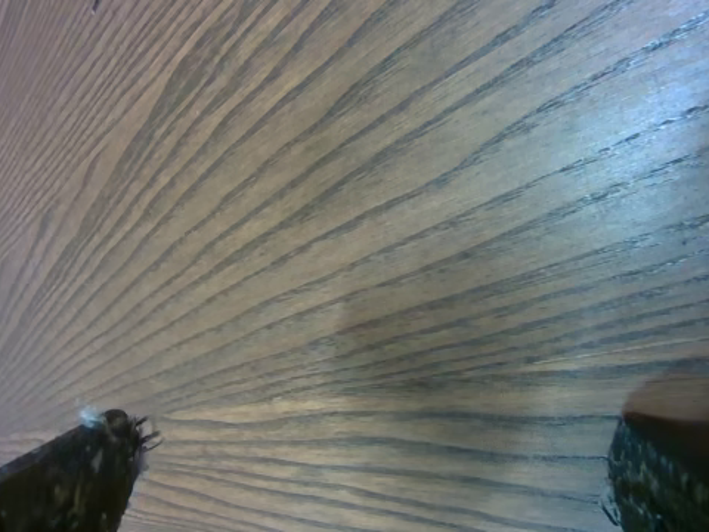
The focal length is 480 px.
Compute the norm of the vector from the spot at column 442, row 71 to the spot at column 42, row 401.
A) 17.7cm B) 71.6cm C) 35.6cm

C

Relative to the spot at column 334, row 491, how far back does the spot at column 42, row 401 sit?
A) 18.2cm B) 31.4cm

A

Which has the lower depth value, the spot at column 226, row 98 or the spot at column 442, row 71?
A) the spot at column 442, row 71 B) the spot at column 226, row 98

A

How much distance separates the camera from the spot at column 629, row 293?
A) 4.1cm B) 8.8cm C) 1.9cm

B

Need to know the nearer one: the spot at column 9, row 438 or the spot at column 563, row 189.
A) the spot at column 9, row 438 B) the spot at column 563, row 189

B

